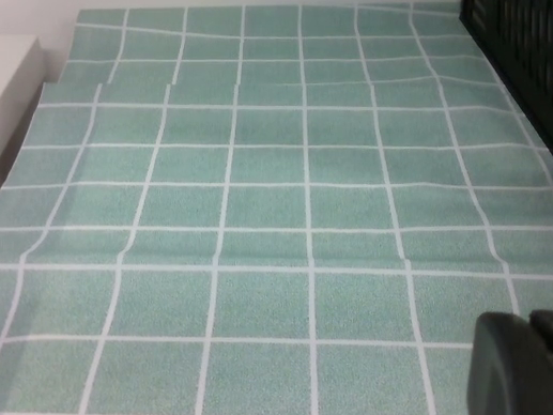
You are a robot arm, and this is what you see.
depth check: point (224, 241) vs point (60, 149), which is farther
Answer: Point (60, 149).
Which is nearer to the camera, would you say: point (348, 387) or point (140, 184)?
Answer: Point (348, 387).
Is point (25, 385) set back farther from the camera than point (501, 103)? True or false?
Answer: False.
